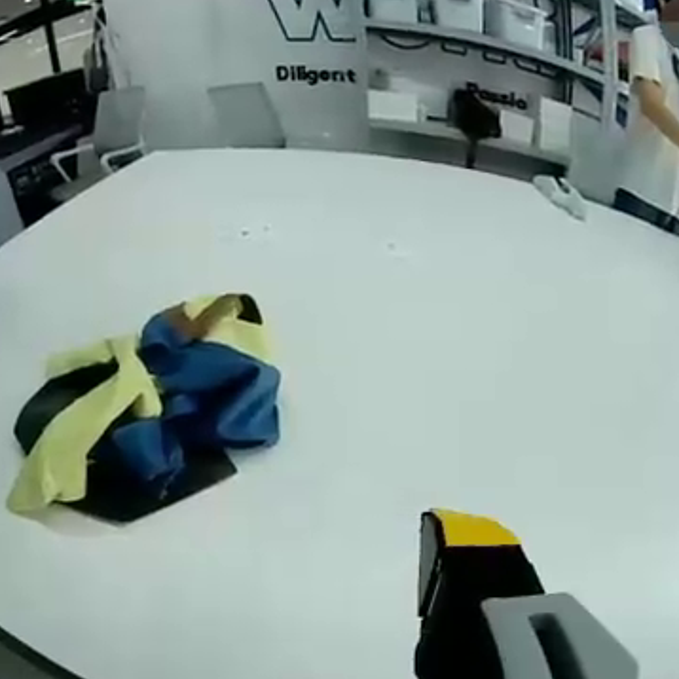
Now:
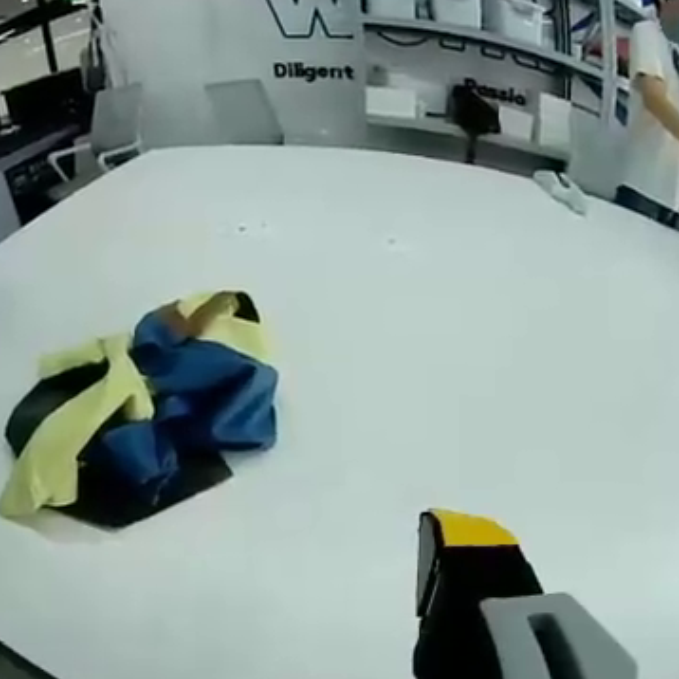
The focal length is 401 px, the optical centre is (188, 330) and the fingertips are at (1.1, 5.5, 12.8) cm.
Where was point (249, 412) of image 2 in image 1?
[253, 411]
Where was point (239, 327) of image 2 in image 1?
[243, 329]
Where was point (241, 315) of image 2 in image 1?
[245, 318]
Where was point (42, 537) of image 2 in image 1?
[51, 532]
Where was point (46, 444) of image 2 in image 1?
[56, 441]
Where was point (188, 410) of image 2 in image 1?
[195, 408]
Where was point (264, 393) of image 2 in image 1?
[267, 393]
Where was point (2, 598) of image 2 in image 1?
[13, 592]
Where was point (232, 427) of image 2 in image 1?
[236, 425]
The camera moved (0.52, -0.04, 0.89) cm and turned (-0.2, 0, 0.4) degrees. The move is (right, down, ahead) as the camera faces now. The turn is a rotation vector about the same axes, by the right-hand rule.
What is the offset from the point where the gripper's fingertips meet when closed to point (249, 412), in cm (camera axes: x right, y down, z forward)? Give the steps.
In image 1: (253, 411)
Lens distortion: small
Corrected for the turn = (253, 411) rotated by (0.2, 0, -0.4) degrees = (254, 409)
Disparity in x = 254 - 249 = 5 px, too small to triangulate
Depth by eye ~ 28.7 cm
Right of the camera ~ 4.5 cm
Down from the camera ~ 6.1 cm
Offset = (right, down, depth) - fingertips = (4.5, 6.1, 28.7) - (1.1, 5.5, 12.8) = (3.4, 0.6, 15.9) cm
If I closed now, would that point be between the fingertips? no
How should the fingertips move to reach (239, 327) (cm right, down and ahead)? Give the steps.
In image 1: (243, 329)
Lens distortion: small
Corrected for the turn = (243, 329) rotated by (0.2, 0, -0.4) degrees = (243, 327)
Disparity in x = 243 - 239 = 4 px, too small to triangulate
Depth by eye ~ 36.2 cm
Right of the camera = (x - centre x) * depth / focal length = (239 - 188) * 36.2 / 401 = 4.6 cm
Down from the camera = (y - centre y) * depth / focal length = (327 - 330) * 36.2 / 401 = -0.3 cm
Offset = (right, down, depth) - fingertips = (4.6, -0.3, 36.2) - (1.1, 5.5, 12.8) = (3.5, -5.8, 23.4) cm
If I closed now, would that point be between the fingertips? no
